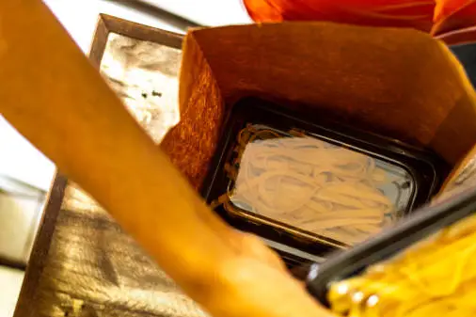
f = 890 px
Give the true size of the black plastic container @ (330, 138) along its longest axis. I need it in inches. Round it. Format: JSON
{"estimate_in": 9}
Estimate how far from the lens the black plastic container @ (330, 138) is. I need it in inches. Round it. Format: JSON
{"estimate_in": 33}
Can you estimate how far the brown paper bag @ (328, 87) is from the clear plastic lid @ (316, 184)? I need it in inches. Round it. Format: JSON
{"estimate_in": 4}
